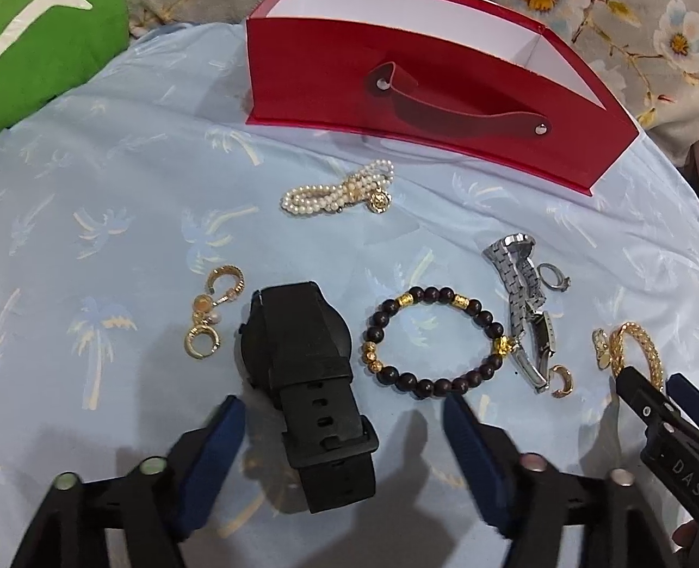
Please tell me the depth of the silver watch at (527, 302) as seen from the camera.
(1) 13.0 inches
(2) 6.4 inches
2
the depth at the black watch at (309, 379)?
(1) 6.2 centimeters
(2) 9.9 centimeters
2
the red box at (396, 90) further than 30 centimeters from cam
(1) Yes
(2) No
2
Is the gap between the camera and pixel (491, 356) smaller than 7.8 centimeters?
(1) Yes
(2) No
2
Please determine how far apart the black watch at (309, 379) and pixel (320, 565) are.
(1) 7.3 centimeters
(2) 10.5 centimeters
1
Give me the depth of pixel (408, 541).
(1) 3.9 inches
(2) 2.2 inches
1
